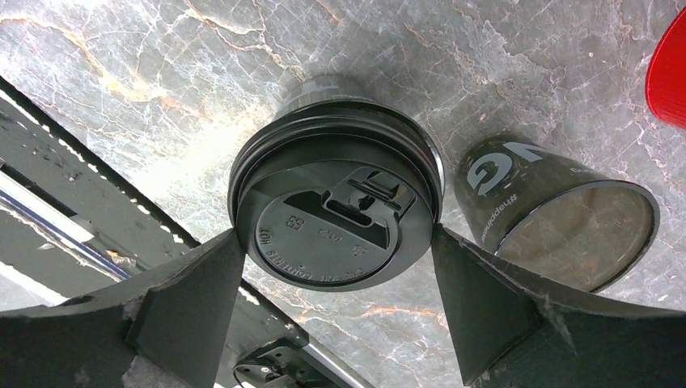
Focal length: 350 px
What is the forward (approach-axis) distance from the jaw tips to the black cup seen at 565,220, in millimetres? 52 millimetres in the pointing direction.
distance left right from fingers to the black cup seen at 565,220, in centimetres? Close to 15.1 centimetres right.
